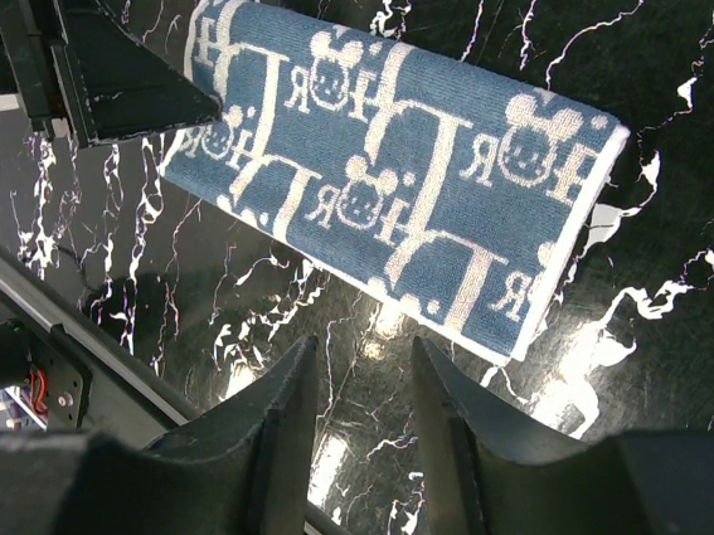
measured depth of the spot at column 564, row 50 ... 0.225 m
point-to-point distance the spot at column 374, row 181–the spot at column 524, row 366 ... 0.125 m
camera range to the spot at column 403, row 142 ... 0.251 m
d(the spot at column 697, row 364, the spot at column 403, row 142) ... 0.171 m
deeper of the spot at column 324, row 301 and the spot at column 374, row 181 ... the spot at column 324, row 301
